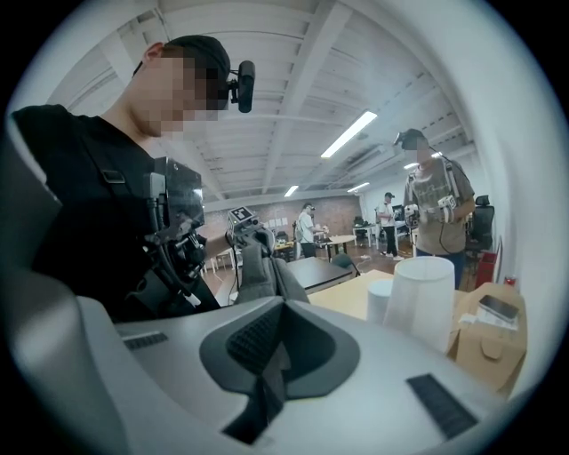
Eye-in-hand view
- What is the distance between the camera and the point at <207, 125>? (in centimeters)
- 167.0 centimeters
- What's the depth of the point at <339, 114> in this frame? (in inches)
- 71.8 inches
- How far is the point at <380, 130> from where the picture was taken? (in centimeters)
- 209.4 centimeters
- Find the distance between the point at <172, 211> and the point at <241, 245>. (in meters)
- 0.280 meters
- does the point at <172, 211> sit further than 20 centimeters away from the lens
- No
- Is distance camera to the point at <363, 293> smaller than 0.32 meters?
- No
